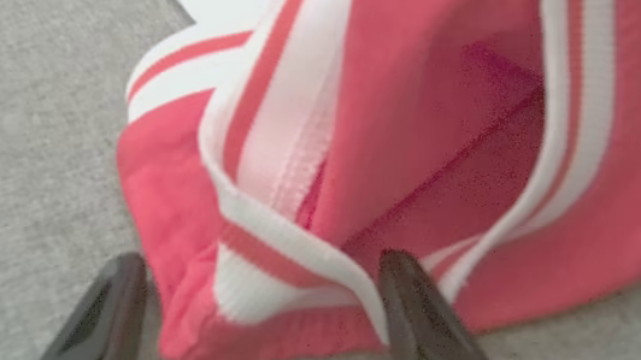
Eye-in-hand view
The crumpled jersey at 570,6 lies at roughly 3.4 in from the camera.
The spot at pixel 617,260 lies at roughly 4.0 in from the camera.
The spot at pixel 362,236 lies at roughly 4.1 in from the camera.
The spot at pixel 466,90 lies at roughly 3.8 in from the camera.
The spot at pixel 425,41 lies at roughly 3.2 in from the camera.
The spot at pixel 248,240 lies at roughly 3.3 in from the camera.
